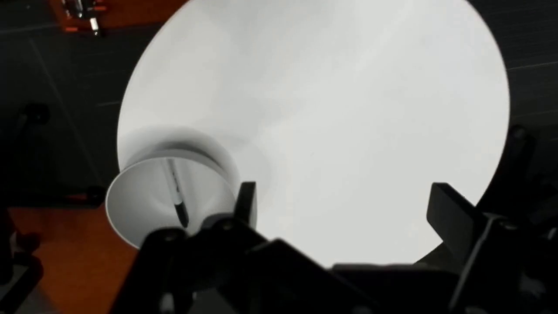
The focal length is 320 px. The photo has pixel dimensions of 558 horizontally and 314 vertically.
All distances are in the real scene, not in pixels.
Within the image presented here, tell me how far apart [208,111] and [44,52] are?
0.919 meters

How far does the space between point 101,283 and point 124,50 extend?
118.9cm

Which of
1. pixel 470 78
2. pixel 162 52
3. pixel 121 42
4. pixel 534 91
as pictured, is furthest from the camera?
pixel 534 91

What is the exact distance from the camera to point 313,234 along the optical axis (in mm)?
576

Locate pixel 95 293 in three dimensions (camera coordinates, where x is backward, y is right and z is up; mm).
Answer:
(-1626, -944, -685)

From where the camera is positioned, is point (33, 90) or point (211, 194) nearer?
point (211, 194)

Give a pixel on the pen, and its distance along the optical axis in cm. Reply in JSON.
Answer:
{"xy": [175, 186], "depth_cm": 46.6}

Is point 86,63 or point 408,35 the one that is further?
point 86,63

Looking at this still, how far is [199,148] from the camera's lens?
461 millimetres

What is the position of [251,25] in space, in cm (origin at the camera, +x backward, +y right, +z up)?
(-38.2, -3.5, 16.0)

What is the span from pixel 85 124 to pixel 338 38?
1.087m

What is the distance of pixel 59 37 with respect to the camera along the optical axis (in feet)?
3.281

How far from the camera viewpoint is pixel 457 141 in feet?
1.668

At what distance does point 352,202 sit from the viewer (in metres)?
0.548

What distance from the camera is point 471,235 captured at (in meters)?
0.125

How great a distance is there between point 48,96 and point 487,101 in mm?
1268

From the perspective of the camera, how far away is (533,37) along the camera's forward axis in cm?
115.6

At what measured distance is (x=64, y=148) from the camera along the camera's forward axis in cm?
119.8
